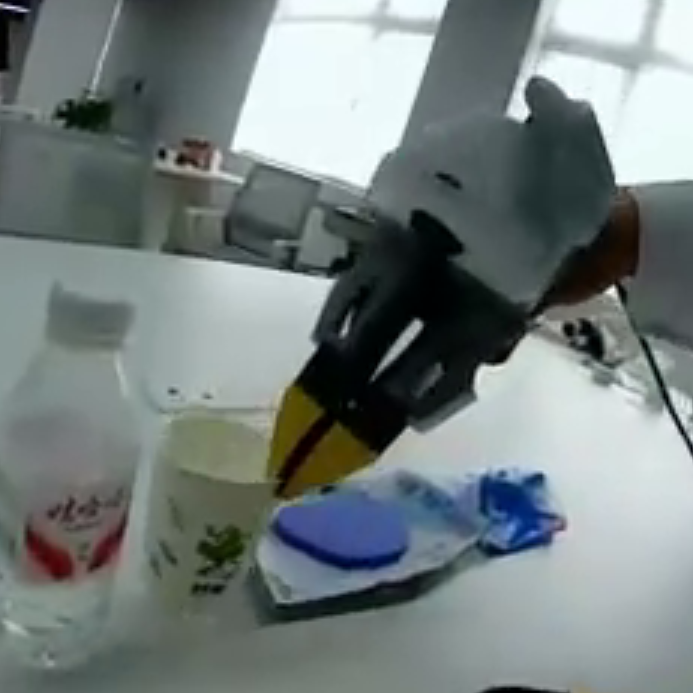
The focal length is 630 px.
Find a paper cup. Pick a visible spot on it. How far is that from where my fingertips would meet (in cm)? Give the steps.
Where the fingertips would meet: pixel (263, 674), depth ≈ 12.4 cm
Paper cup: pixel (211, 496), depth ≈ 27.5 cm
Forward = object depth - fingertip depth = 27.5 - 12.4 = 15.1 cm
Right of the fingertips ≈ -2.6 cm
Down from the fingertips ≈ -2.2 cm
Total distance = √(forward² + right² + down²) = √(15.1² + (-2.6)² + (-2.2)²) = 15.5 cm
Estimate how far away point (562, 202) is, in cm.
19.1
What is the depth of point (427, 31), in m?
3.09
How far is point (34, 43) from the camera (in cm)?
456.9
